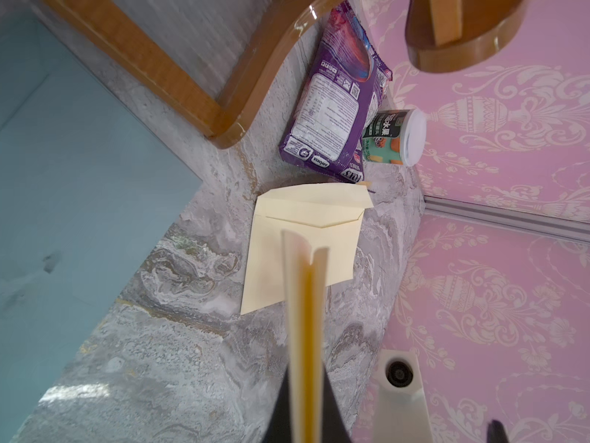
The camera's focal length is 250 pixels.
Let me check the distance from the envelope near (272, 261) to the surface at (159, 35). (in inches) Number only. 7.6
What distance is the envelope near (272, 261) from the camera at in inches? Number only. 10.5
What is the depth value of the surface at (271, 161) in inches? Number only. 9.5
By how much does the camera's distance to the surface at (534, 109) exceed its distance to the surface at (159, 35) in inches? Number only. 7.0
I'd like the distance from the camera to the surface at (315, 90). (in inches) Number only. 9.3
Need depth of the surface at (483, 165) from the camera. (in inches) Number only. 18.9
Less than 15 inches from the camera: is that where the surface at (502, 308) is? No
